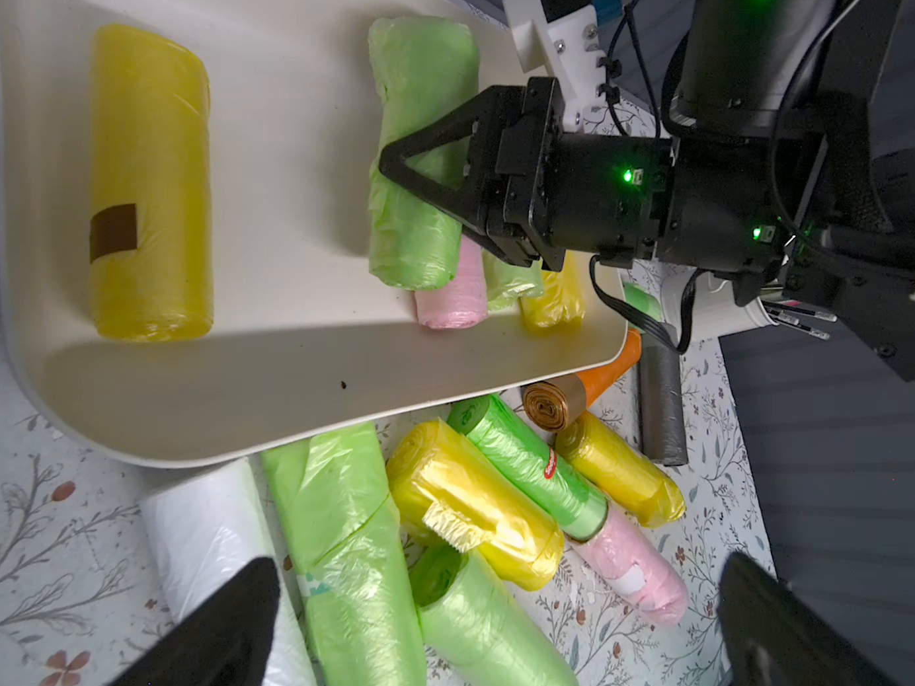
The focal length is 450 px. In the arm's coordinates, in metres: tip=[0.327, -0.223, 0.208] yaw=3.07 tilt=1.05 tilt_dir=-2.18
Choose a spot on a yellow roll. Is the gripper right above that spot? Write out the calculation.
Yellow roll: at (149, 182)
Spot straight below the gripper: (268, 542)
Offset right in the picture ≈ -0.076 m
Offset up in the picture ≈ 0.136 m
Picture right, in the arm's axes = (cos(yaw), sin(yaw)) = (cos(3.07), sin(3.07)) = (-0.997, 0.072)
Picture up, in the arm's axes = (-sin(yaw), cos(yaw)) = (-0.072, -0.997)
Move = offset right × picture right + offset up × picture up = -0.076 × (-0.997, 0.072) + 0.136 × (-0.072, -0.997) = (0.066, -0.141) m
New position = tip + move = (0.327, -0.223) + (0.066, -0.141) = (0.393, -0.364) m
Length of the move = √(0.066² + (-0.141)²) = 0.156 m
Lined up (within 0.02 m)? 0.156 ≥ 0.02, so no
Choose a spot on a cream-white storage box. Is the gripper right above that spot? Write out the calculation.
Cream-white storage box: at (286, 169)
Spot straight below the gripper: (268, 542)
Offset right in the picture ≈ -0.016 m, ignoring height (the point only appears right of the landing spot because of the viewpoint)
Offset up in the picture ≈ 0.198 m
Picture right, in the arm's axes = (cos(yaw), sin(yaw)) = (cos(3.07), sin(3.07)) = (-0.997, 0.072)
Picture up, in the arm's axes = (-sin(yaw), cos(yaw)) = (-0.072, -0.997)
Move = offset right × picture right + offset up × picture up = -0.016 × (-0.997, 0.072) + 0.198 × (-0.072, -0.997) = (0.002, -0.199) m
New position = tip + move = (0.327, -0.223) + (0.002, -0.199) = (0.329, -0.422) m
Length of the move = √(0.002² + (-0.199)²) = 0.199 m
Lined up (within 0.02 m)? 0.199 ≥ 0.02, so no
